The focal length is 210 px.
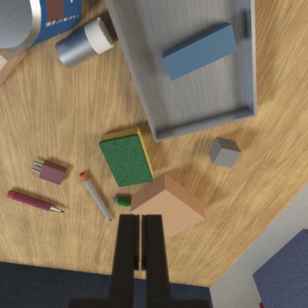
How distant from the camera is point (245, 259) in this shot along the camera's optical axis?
7.008 feet

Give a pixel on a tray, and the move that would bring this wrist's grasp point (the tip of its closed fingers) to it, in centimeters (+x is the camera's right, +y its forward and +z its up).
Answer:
[200, 88], offset (7.2, 19.1, 12.6)

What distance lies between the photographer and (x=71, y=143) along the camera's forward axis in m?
0.356

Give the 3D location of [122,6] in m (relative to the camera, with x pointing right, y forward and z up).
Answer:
(-0.037, 0.241, 0.169)

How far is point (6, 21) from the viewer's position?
14.7 centimetres

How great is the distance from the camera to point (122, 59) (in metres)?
0.278

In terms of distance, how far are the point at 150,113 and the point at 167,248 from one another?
1.268 feet

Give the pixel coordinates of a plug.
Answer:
[51,172]

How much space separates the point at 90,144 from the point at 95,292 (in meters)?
0.521

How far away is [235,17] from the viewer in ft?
0.825

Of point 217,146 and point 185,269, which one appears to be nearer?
point 217,146

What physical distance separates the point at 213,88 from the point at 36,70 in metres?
0.247

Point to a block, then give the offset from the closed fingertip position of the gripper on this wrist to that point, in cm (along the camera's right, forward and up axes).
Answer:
(200, 51), offset (6.0, 14.1, 15.4)

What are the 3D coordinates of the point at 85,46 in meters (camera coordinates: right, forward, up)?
(-0.079, 0.238, 0.122)

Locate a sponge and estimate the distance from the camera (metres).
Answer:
(126, 157), 0.342 metres

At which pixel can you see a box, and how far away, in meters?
(168, 204), 0.385 meters

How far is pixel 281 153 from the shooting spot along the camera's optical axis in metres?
0.373

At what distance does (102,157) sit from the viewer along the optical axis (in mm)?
374

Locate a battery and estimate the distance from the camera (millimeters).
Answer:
(84, 44), 236 millimeters

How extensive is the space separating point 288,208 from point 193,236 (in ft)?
4.927

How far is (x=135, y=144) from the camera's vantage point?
12.85 inches
